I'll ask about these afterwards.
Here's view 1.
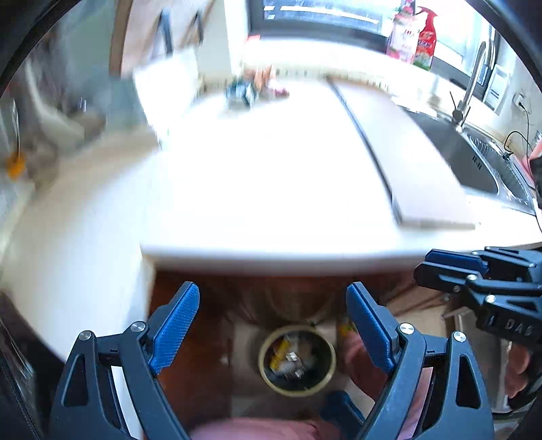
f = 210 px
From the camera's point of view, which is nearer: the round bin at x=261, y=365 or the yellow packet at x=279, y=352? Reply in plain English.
The round bin is the nearer one.
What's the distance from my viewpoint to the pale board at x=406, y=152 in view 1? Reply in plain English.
Around 24.9cm.
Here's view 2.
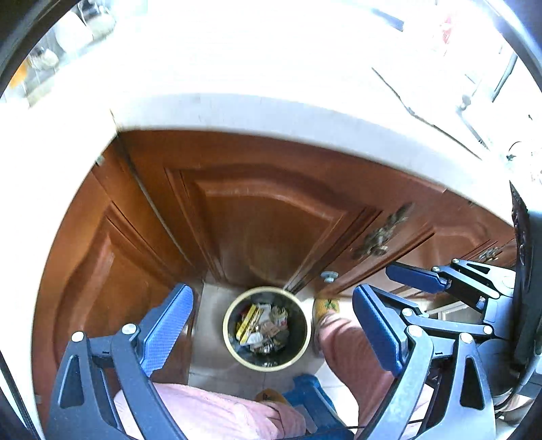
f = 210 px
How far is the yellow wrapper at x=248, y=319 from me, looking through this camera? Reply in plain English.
It's 66.8cm away.
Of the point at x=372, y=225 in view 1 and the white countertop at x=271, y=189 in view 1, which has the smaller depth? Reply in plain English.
The point at x=372, y=225 in view 1 is nearer the lens.
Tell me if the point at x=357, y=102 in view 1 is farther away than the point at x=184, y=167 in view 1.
yes
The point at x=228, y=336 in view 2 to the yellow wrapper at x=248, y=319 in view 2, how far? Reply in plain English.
They're about 16.8cm apart.
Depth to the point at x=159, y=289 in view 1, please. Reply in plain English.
Approximately 20.7cm.
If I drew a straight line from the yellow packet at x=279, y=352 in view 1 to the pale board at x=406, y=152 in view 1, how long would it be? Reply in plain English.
They're about 78.3cm apart.
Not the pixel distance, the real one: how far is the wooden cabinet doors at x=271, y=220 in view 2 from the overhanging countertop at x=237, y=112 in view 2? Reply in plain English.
Best guess: 16.2cm.
